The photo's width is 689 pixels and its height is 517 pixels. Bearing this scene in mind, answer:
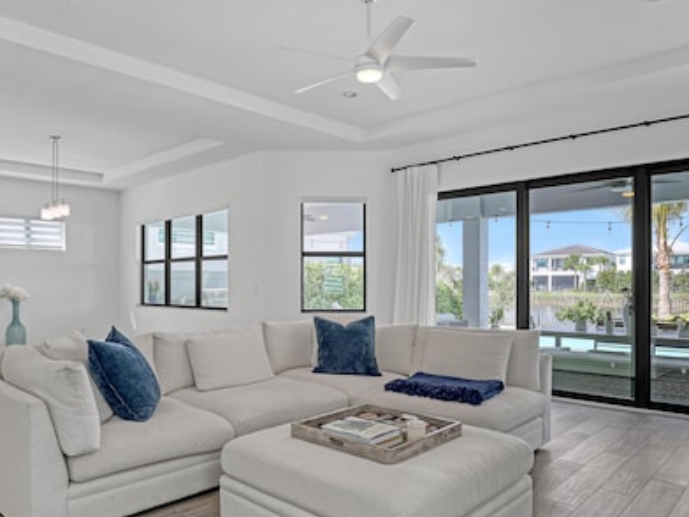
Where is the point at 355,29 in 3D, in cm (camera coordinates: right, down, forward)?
(6, -153, 385)

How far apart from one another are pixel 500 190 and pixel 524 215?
1.23ft

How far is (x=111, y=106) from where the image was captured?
15.8 feet

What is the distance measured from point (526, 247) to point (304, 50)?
125 inches

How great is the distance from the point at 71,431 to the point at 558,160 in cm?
497

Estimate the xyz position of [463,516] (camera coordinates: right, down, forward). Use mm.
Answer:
(475, 1046, 2301)

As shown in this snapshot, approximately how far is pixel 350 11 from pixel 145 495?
3061 mm

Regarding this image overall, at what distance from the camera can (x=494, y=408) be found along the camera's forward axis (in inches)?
140

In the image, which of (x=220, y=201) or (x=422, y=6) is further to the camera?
(x=220, y=201)

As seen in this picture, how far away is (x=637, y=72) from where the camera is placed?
4563 mm

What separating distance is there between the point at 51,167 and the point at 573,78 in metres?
6.91

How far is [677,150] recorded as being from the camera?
16.8 ft

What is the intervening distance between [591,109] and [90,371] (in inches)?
183

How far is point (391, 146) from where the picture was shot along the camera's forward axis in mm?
6637

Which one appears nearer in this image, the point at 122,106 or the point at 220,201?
the point at 122,106

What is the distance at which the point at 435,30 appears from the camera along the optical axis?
13.0ft

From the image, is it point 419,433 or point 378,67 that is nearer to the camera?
point 419,433

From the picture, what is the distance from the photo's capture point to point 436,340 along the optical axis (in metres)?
4.45

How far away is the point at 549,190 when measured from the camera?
19.4 ft

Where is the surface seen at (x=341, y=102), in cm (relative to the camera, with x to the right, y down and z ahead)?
(-4, -146, 541)

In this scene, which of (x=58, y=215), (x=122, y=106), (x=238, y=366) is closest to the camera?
(x=238, y=366)

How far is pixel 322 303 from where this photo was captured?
6793 millimetres

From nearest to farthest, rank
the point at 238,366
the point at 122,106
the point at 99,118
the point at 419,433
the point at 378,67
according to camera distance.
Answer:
1. the point at 419,433
2. the point at 378,67
3. the point at 238,366
4. the point at 122,106
5. the point at 99,118
